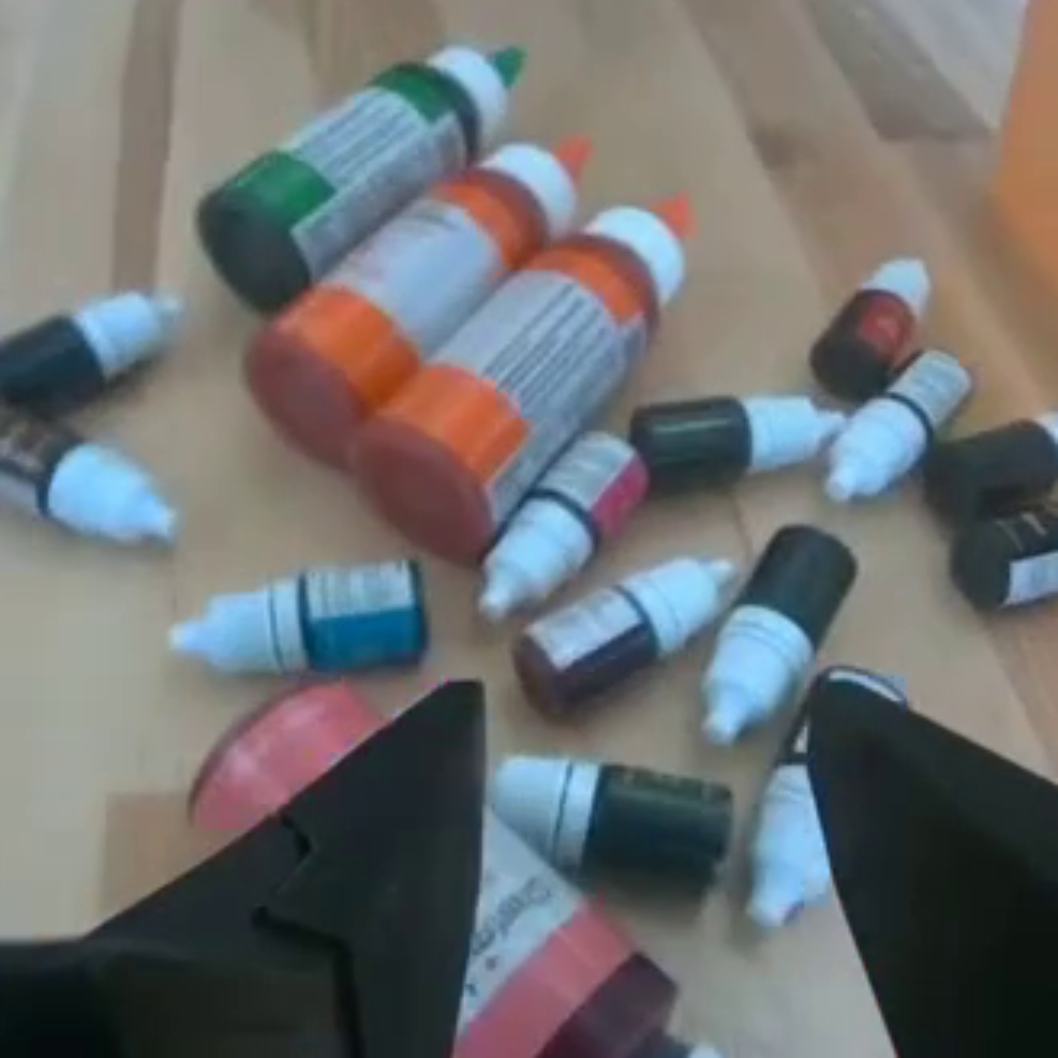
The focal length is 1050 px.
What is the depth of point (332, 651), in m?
0.197
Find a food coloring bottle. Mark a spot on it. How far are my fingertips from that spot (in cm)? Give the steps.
Where the fingertips would meet: pixel (650, 716), depth ~ 10.9 cm
Food coloring bottle: pixel (336, 355), depth ~ 21.5 cm
Forward = object depth - fingertip depth = 21.5 - 10.9 = 10.6 cm
Right of the fingertips ~ -5.4 cm
Down from the fingertips ~ -5.6 cm
Total distance = sqrt(forward**2 + right**2 + down**2) = sqrt(10.6**2 + (-5.4)**2 + (-5.6)**2) = 13.1 cm
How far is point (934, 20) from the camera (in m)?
0.382
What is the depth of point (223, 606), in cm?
19.9
